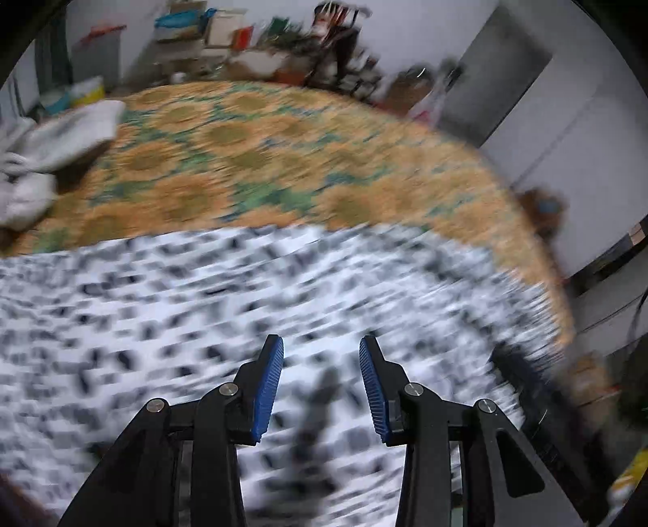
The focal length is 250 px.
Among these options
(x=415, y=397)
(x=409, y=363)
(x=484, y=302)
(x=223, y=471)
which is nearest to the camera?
(x=223, y=471)

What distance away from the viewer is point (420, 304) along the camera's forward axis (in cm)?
20.3

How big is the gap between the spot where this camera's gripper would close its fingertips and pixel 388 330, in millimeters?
71

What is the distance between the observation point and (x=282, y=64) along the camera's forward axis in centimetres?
145.3

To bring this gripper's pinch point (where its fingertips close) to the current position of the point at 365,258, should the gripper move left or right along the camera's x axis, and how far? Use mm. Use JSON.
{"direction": "right", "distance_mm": 37}

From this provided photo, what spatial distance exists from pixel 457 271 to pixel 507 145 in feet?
13.354

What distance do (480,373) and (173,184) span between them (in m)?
0.329

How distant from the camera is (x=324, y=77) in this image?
1.554m

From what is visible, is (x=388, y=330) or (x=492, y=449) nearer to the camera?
(x=492, y=449)

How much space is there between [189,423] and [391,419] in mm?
64

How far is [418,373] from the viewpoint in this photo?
17.0 centimetres

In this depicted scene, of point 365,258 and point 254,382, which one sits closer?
point 254,382

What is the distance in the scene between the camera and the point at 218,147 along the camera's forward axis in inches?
8.45

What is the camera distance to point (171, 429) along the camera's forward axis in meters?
0.057

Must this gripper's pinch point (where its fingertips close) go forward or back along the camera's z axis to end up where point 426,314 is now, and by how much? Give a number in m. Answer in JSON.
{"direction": "forward", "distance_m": 0.069}

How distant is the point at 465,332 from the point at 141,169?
0.347 m

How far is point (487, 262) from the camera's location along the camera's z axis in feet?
0.918

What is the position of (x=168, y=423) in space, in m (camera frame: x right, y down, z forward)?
(-0.048, 0.046, 0.057)

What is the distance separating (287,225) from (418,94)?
2.945 m

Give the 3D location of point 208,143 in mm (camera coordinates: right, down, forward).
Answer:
(-119, -139, 215)

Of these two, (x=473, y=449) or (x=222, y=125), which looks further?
(x=222, y=125)

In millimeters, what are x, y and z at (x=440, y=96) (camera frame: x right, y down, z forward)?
(1392, -2121, 2125)

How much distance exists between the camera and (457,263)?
252 millimetres

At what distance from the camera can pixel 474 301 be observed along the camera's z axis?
0.232 meters

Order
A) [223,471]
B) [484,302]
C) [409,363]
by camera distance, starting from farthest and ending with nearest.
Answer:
[484,302]
[409,363]
[223,471]

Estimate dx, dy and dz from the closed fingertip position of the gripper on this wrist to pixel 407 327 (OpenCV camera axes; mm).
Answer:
(68, 6, 57)

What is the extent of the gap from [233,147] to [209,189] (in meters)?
0.067
